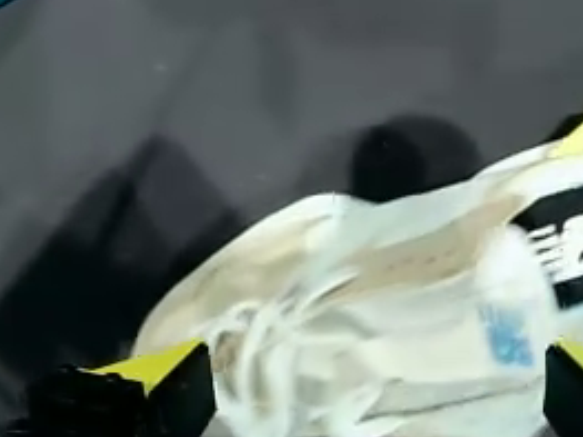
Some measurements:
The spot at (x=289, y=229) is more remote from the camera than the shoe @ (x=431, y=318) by 7.6cm.
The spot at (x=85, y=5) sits 26.9cm from the camera.
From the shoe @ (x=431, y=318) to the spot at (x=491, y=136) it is 13.2cm.
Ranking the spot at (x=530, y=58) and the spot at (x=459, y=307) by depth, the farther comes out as the spot at (x=530, y=58).
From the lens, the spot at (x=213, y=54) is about 25.6cm away.
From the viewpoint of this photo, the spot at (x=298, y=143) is 25.2cm away.
